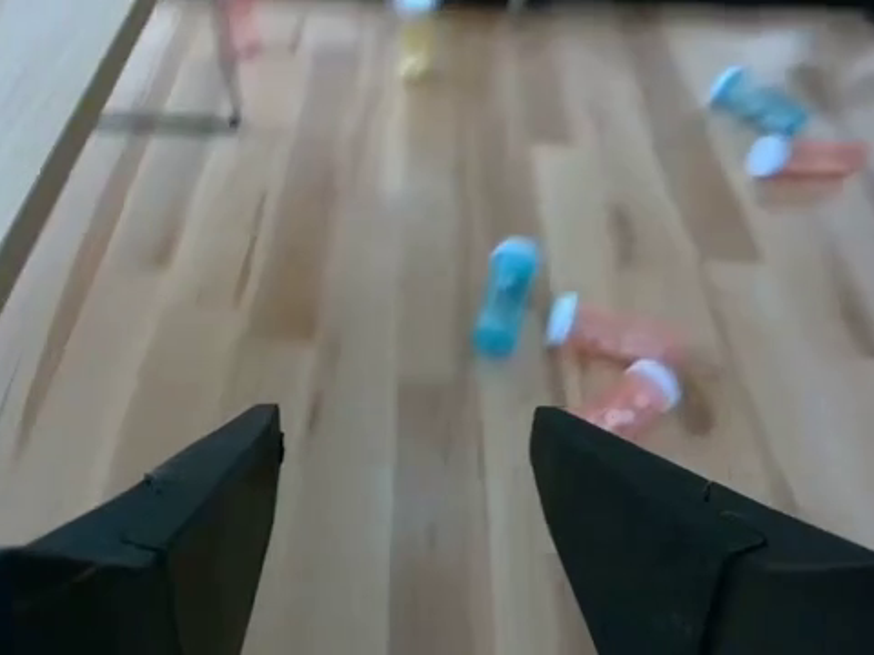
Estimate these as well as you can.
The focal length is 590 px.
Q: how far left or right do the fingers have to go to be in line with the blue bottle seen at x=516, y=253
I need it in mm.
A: It comes to 73 mm to the right.
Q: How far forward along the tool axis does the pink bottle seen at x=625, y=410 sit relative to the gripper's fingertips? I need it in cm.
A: 16.8 cm from the fingertips.
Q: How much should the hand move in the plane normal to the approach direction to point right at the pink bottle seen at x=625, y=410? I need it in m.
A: Move the gripper 0.120 m to the right and 0.082 m down.
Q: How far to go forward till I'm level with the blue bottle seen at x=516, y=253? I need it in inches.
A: Approximately 8.8 in.
